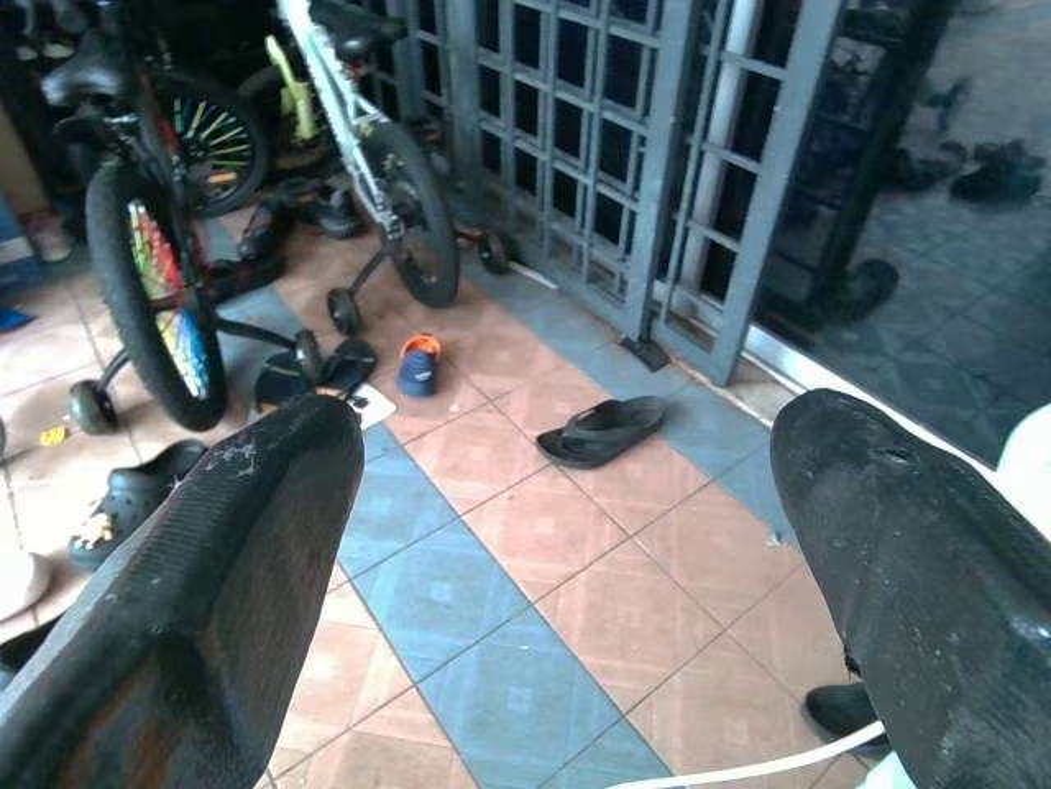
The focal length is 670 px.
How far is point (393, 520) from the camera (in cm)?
110.5
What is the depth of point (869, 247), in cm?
112.9
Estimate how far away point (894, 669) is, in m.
0.075
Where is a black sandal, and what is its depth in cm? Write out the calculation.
Pixel: (605, 433)
Edge pixels: (594, 406), (620, 454)
Size in pixels = sqrt((620 - 594)^2 + (454 - 406)^2) = 55 px
Physical size: about 9.9 cm
Depth = focal length * physical size / size in pixels = 670 * 9.9 / 55 = 120.6 cm
